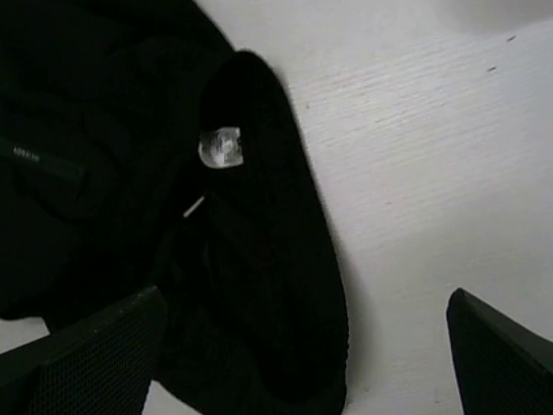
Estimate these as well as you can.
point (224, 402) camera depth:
15 inches
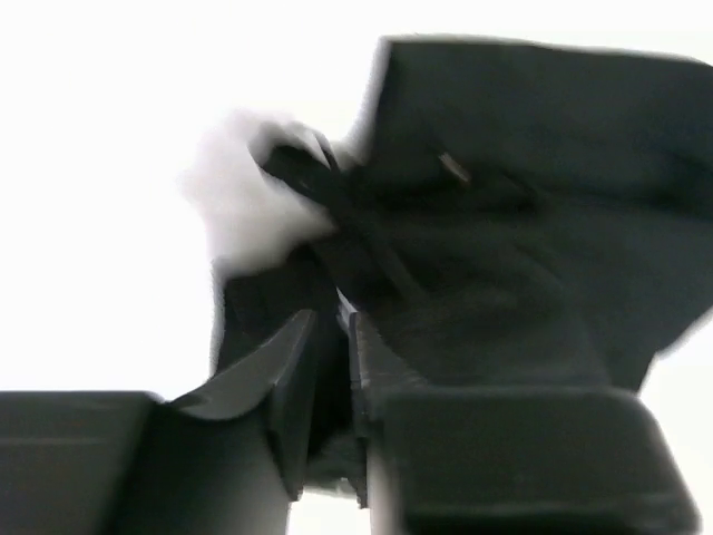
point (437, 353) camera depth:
8 inches
